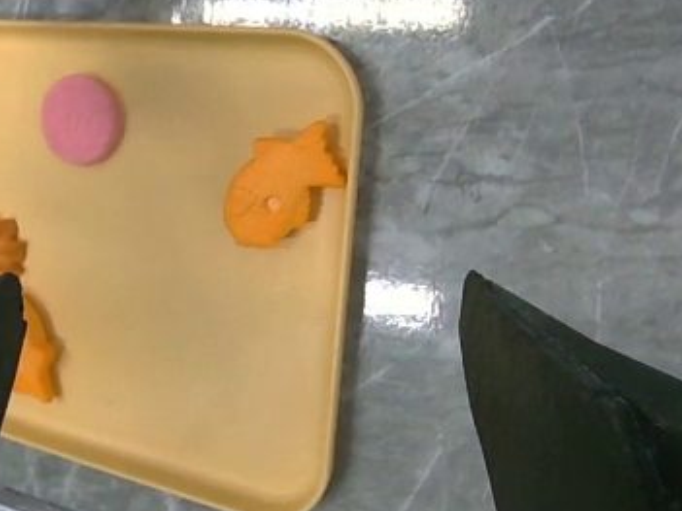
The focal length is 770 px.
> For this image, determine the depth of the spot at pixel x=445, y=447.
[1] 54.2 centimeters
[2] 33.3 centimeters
[2] 33.3 centimeters
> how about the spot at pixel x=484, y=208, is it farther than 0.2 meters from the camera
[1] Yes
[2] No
[1] Yes
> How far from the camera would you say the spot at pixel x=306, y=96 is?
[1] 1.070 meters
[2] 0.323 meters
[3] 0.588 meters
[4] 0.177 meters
[2] 0.323 meters
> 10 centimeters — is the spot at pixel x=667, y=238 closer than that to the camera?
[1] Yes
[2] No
[2] No
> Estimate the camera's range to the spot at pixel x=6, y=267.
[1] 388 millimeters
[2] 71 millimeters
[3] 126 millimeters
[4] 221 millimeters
[1] 388 millimeters
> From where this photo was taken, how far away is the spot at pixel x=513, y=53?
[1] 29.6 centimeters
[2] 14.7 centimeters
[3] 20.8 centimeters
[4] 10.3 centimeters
[1] 29.6 centimeters
